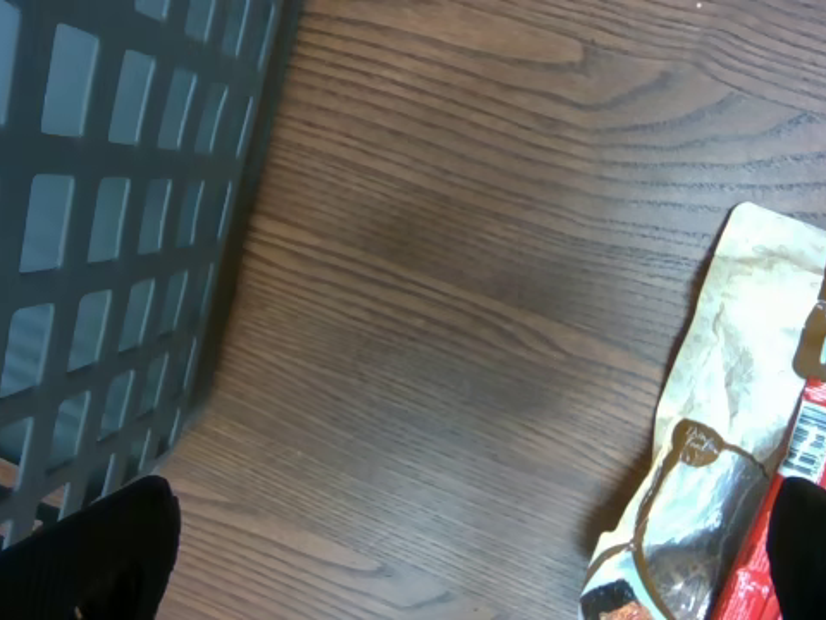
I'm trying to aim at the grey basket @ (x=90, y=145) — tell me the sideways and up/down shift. To face the grey basket head-on, the hand should translate 97 millimeters to the left and 48 millimeters up.
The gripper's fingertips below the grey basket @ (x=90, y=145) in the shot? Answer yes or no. Yes.
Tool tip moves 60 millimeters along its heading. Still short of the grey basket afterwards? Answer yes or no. Yes
